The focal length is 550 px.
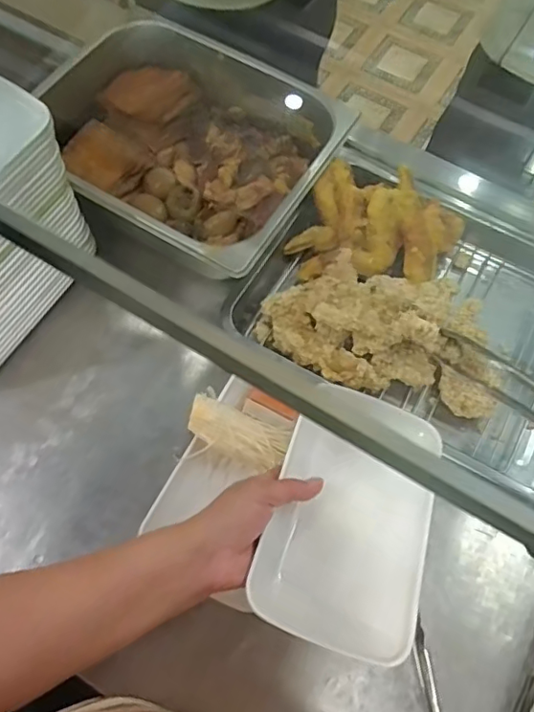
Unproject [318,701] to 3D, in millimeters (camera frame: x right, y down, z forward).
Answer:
(42, 287, 458)

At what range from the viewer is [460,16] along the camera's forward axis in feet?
6.310

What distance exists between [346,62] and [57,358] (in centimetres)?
162.8

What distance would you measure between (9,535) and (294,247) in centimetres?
40.6

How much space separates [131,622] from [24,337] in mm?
319

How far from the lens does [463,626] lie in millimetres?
494

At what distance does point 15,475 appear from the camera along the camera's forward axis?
20.73 inches

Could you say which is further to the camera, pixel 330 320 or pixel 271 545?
pixel 330 320

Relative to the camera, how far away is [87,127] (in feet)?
2.092

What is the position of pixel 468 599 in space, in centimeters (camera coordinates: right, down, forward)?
(18.3, 22.1, 50.1)

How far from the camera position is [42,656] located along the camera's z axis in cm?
33.9

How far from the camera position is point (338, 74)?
176.3 centimetres

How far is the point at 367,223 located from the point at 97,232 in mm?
293

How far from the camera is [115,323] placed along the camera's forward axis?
579 mm

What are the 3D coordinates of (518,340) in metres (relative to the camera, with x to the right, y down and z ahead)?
(0.284, -0.018, 0.624)

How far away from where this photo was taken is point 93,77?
64.1 cm

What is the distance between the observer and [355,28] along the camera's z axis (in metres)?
1.906

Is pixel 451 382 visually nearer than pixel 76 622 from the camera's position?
No

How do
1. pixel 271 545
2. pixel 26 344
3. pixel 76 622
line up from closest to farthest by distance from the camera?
pixel 76 622 < pixel 271 545 < pixel 26 344

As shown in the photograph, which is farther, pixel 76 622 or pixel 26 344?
pixel 26 344

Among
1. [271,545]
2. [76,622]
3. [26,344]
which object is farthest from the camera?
[26,344]

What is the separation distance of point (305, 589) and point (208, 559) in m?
0.083

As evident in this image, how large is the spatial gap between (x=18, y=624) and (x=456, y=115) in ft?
3.571
